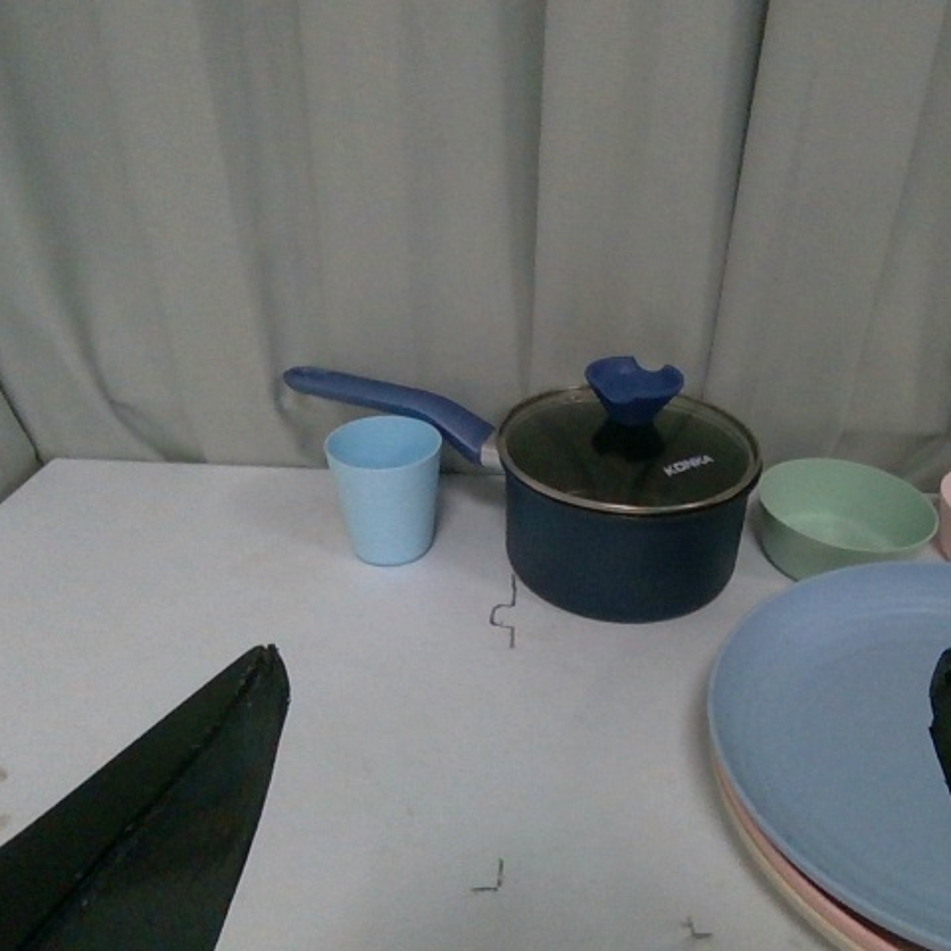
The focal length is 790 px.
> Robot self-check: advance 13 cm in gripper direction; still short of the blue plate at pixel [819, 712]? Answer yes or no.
yes
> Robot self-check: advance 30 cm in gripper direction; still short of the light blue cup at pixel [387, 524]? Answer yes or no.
yes
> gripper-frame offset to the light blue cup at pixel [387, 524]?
96 mm to the left, 213 mm down, 364 mm forward
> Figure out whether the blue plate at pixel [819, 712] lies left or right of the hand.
right
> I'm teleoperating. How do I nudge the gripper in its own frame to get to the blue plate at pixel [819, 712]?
152 mm to the right, 248 mm down, 229 mm forward
